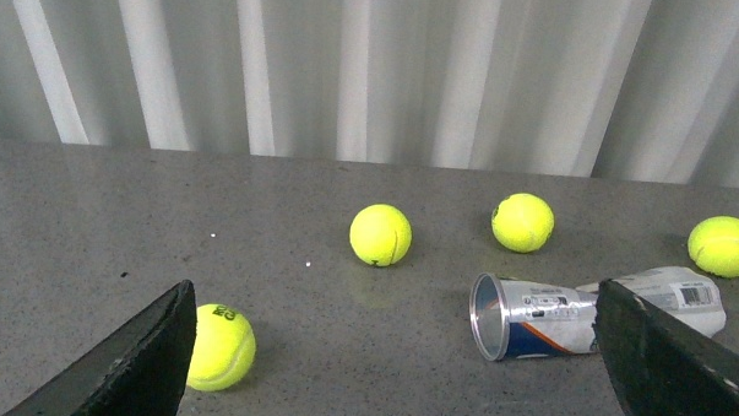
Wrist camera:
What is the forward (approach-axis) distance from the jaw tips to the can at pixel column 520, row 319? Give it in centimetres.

Approx. 21.4 centimetres

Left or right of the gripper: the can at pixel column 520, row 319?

Right

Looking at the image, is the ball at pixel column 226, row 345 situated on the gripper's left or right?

Left

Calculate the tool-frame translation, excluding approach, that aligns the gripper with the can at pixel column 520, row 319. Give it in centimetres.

Right 13.2 centimetres; down 21.1 centimetres

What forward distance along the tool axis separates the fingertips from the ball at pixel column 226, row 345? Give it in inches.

Approx. 7.4 inches

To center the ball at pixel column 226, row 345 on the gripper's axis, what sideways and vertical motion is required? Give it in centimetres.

Left 9.9 centimetres; down 21.1 centimetres

